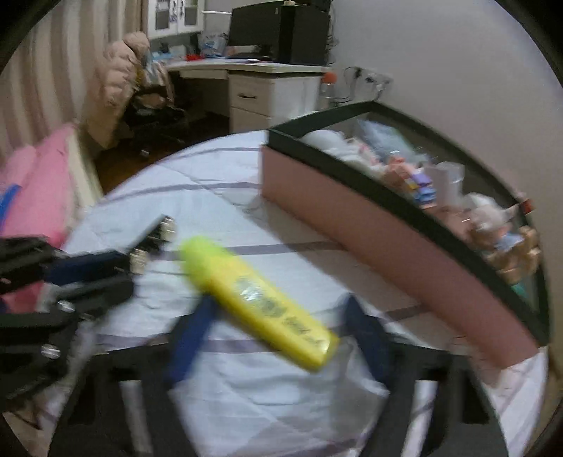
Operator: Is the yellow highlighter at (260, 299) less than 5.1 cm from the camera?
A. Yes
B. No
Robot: B.
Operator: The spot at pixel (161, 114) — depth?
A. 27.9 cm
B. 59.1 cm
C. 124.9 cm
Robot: C.
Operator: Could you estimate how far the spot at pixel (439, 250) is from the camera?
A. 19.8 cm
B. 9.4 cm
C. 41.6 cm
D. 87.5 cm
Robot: B.
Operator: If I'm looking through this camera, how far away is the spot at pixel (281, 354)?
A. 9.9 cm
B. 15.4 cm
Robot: A.
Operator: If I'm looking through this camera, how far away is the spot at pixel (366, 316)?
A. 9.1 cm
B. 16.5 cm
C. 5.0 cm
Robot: A.
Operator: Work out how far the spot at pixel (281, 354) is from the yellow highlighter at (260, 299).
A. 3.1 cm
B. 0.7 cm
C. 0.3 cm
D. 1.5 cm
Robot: A.
